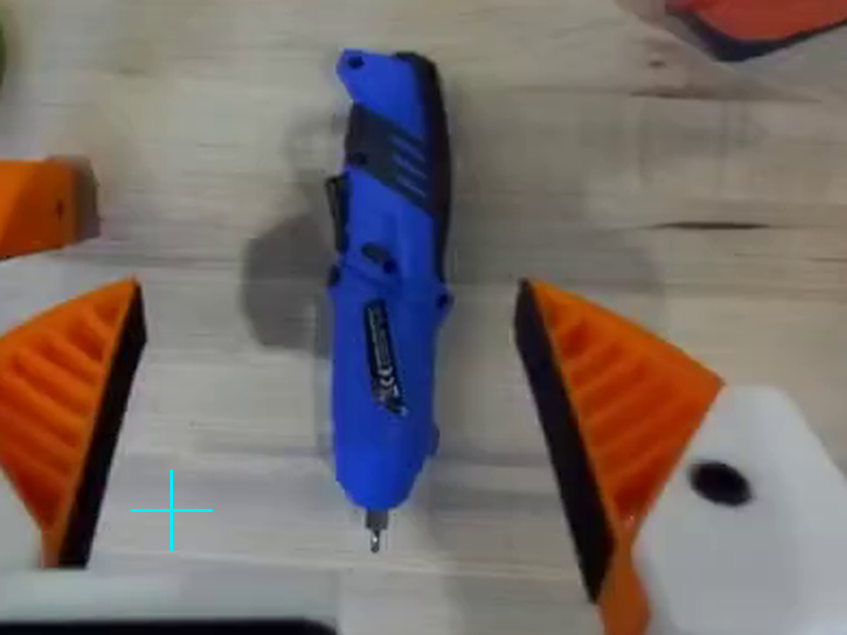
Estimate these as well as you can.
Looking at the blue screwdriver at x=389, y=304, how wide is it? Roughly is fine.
53 millimetres
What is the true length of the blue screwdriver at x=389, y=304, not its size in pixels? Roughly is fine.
200 millimetres
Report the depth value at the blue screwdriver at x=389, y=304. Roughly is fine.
338 millimetres
